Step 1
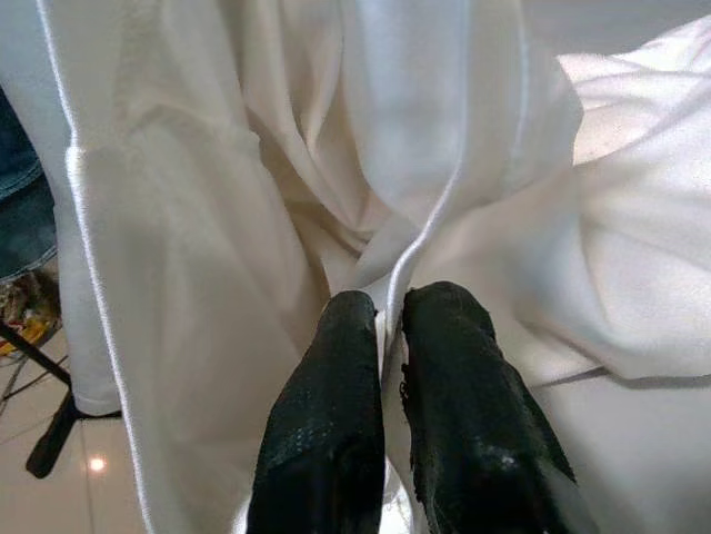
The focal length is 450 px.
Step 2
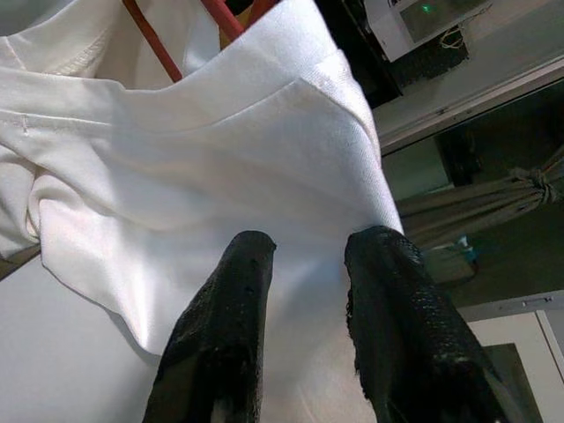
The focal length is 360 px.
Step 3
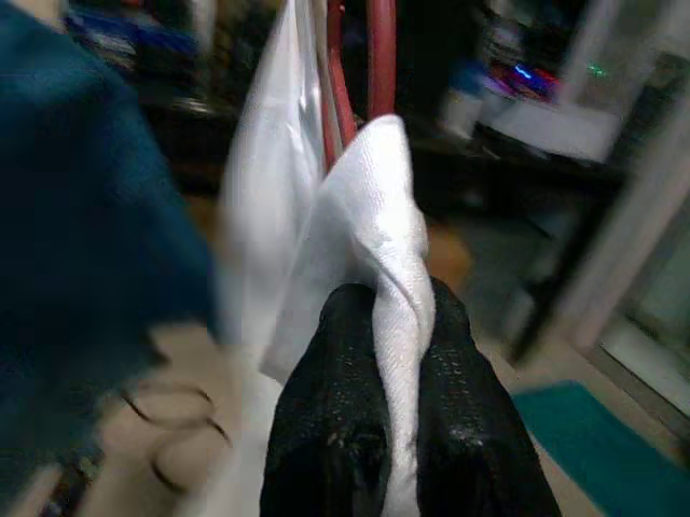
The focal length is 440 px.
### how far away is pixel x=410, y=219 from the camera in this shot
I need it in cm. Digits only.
7.3

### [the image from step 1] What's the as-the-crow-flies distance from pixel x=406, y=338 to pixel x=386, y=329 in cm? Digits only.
0.5

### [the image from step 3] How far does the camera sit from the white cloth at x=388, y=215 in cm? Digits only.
7.4

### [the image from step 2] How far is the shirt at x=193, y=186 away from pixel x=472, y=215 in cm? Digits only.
120.2

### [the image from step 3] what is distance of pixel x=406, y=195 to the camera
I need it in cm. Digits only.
7.6

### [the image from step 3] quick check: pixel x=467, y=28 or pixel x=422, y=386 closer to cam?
pixel x=422, y=386

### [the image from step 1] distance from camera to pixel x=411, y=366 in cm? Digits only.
7.6

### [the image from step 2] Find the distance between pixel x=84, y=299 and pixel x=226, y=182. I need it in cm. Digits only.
12.3

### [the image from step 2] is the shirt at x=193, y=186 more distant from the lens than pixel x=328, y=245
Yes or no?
Yes.

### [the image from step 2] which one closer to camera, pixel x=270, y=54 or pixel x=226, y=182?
pixel x=270, y=54

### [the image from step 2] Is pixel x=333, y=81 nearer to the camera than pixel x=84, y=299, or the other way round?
pixel x=333, y=81

